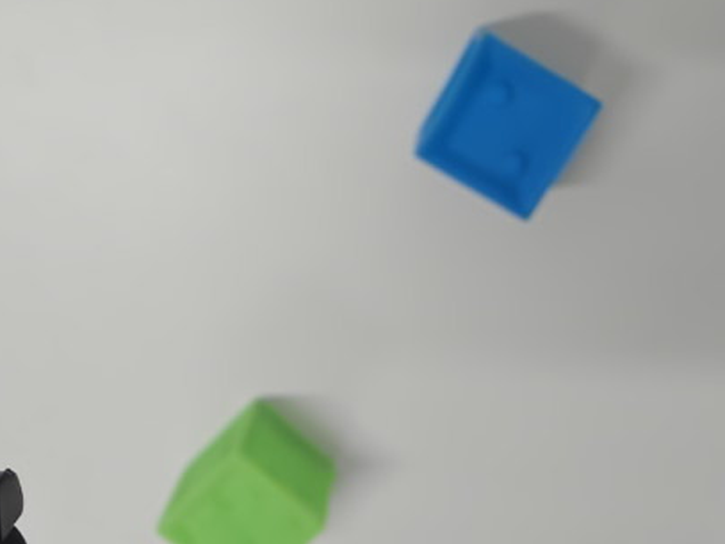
Locate the green cube with one point.
=> 248,498
What distance is the spot at 303,543 from the camera at (m)? A rough figure will do.
=> 0.40 m
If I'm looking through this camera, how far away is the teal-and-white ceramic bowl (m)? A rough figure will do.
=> I can't find the teal-and-white ceramic bowl in this picture.
Could you estimate how far the blue cube is from the camera (m)? A rough figure will do.
=> 0.35 m
What is the depth value of the spot at 378,140 (m)? A rough figure will do.
=> 0.40 m
